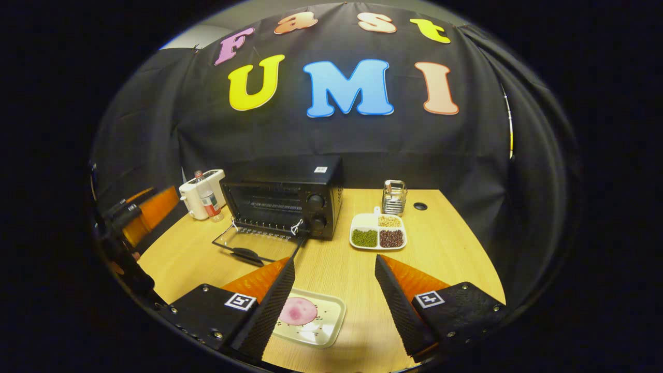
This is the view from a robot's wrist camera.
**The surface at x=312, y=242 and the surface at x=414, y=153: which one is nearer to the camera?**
It looks like the surface at x=312, y=242 is nearer.

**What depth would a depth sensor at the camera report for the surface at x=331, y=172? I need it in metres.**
Close to 0.422 m.

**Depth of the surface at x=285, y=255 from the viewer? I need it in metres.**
Roughly 0.390 m from the viewpoint.

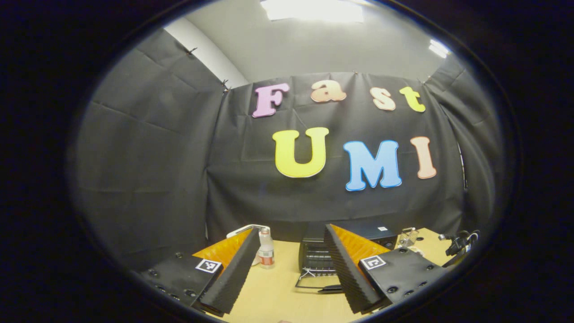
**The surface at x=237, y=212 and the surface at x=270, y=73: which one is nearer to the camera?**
It looks like the surface at x=237, y=212 is nearer.

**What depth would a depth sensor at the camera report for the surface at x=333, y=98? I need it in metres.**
Close to 0.898 m.

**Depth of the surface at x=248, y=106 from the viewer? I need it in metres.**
Roughly 1.084 m from the viewpoint.

